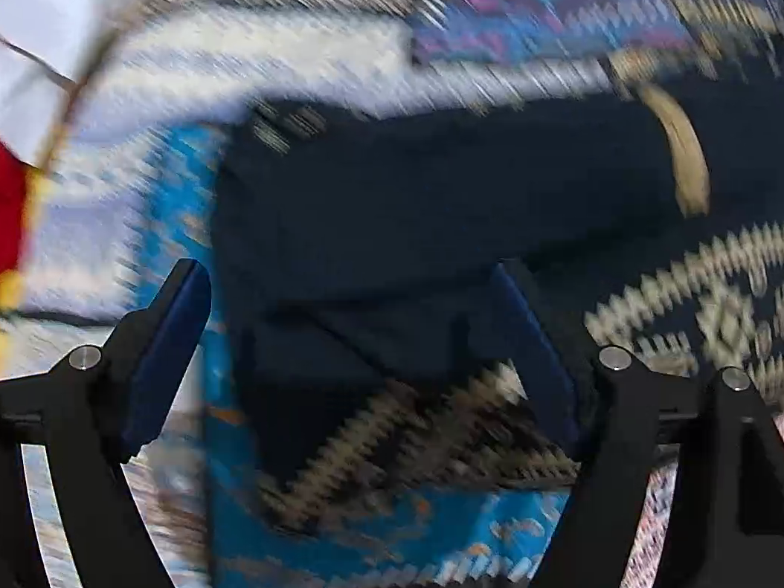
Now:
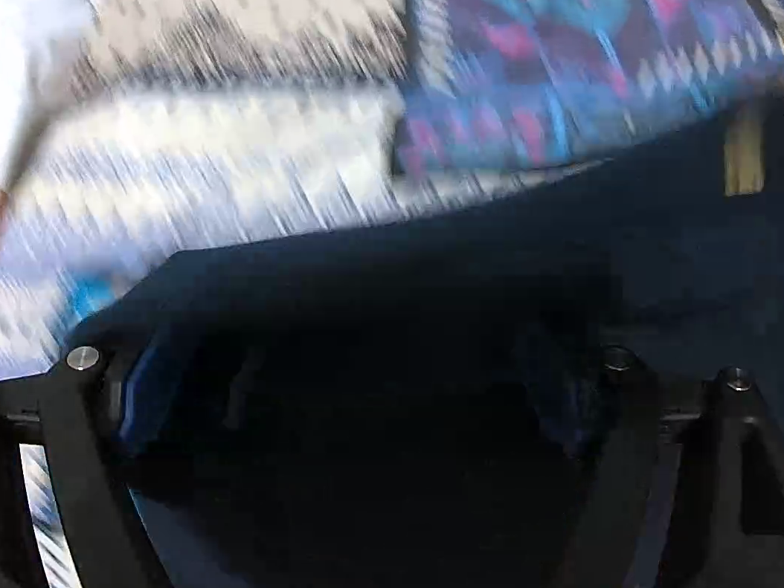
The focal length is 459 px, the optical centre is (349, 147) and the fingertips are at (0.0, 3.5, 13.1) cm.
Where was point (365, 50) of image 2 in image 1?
out of view
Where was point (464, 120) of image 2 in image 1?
[456, 40]
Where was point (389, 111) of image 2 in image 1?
[403, 33]
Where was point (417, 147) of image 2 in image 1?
[428, 49]
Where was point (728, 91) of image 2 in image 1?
[631, 35]
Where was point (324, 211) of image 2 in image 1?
[370, 82]
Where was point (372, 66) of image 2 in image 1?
[389, 7]
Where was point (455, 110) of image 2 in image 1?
[448, 35]
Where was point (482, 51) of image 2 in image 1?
[463, 7]
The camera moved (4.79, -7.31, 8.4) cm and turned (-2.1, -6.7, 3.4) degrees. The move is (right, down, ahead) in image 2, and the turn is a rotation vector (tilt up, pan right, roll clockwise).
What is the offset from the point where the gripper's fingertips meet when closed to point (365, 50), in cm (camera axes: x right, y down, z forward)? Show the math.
Match in image 1: out of view, so can't triangulate
Estimated depth ≈ 22.5 cm
Right of the camera = (x − centre x) × depth / focal length = (365 − 349) × 22.5 / 459 = 0.8 cm
Down from the camera = (y − centre y) × depth / focal length = (50 − 147) × 22.5 / 459 = -4.8 cm
Offset = (right, down, depth) − fingertips = (0.8, -4.8, 22.5) − (0.0, 3.5, 13.1) = (0.8, -8.3, 9.4) cm
Between the fingers? no
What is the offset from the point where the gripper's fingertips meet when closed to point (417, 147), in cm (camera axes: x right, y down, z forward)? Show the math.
Match in image 1: (428, 49)
Lens distortion: small
With the camera's turn undone = (428, 49) rotated by (2.1, 6.7, -3.4) degrees = (479, 22)
Disparity in y = 22 − 147 = -125 px
Pixels from centre = 22 − 147 = -125 px
Depth = (focal length × move down − pixels from centre × move ahead) / disparity = (459 × (-7.31) − (-125) × 8.4) / (-125) = (-3355.29 − (-1050)) / (-125) = -2305.29 / (-125) = 18.4 cm
Right of the camera = (x − centre x) × depth / focal length = (417 − 349) × 18.4 / 459 = 2.7 cm
Down from the camera = (y − centre y) × depth / focal length = (147 − 147) × 18.4 / 459 = 0.0 cm
Offset = (right, down, depth) − fingertips = (2.7, 0.0, 18.4) − (0.0, 3.5, 13.1) = (2.7, -3.5, 5.3) cm
Between the fingers? no
